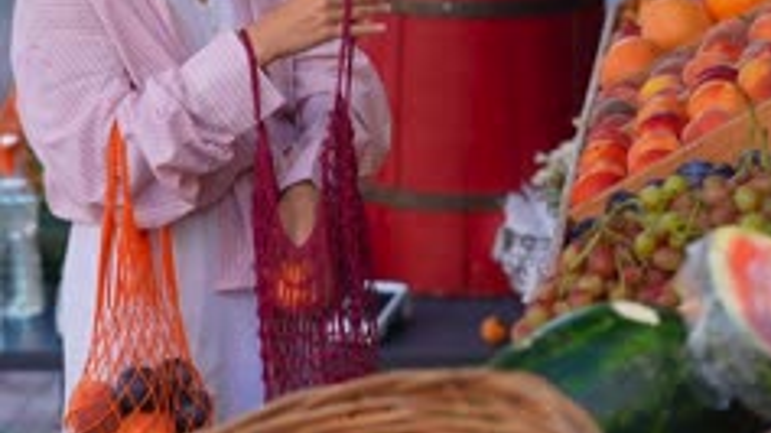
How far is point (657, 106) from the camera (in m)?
5.135
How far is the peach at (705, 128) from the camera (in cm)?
492.2
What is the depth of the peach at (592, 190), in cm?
487.5
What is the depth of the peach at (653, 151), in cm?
488.3
